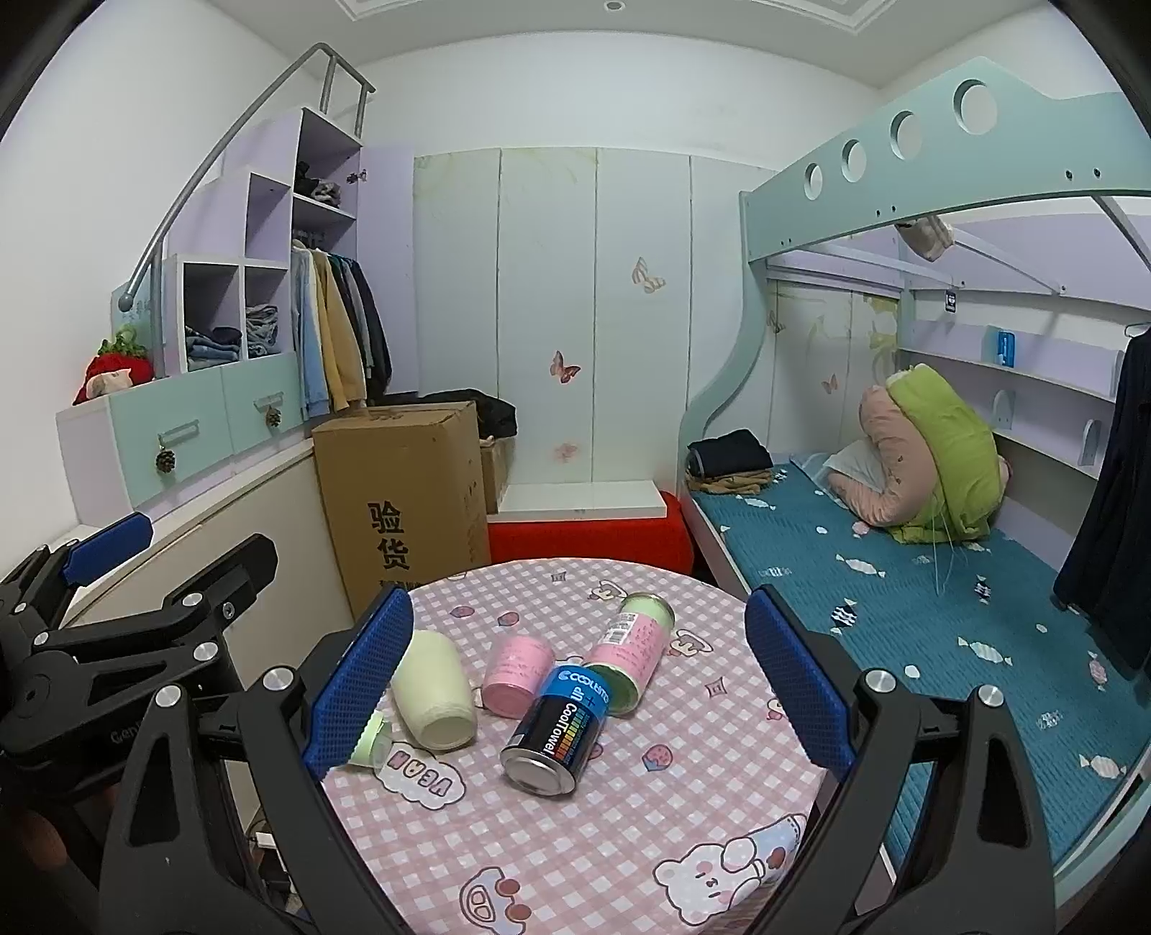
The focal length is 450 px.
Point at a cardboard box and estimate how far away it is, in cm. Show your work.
Location: (493, 449)
Edge pixels: (496, 438), (499, 499)
Span in pixels = sqrt((499 - 496)^2 + (499 - 438)^2) = 61 px
Physical span ≈ 23.4 cm
Depth = focal length * physical span / span in pixels = 450 * 23.4 / 61 = 172.6 cm
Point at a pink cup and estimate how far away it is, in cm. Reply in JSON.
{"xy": [517, 664], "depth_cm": 39.5}
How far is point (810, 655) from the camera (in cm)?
8.4
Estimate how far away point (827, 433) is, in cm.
187.6
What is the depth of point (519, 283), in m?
1.688
